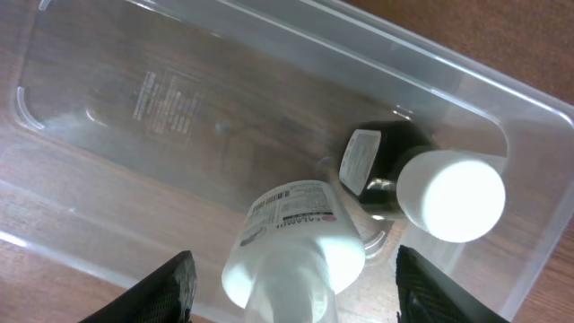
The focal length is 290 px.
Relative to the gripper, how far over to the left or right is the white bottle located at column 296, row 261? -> right 0.5 centimetres
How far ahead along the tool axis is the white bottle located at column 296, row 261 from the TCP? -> around 1.2 centimetres
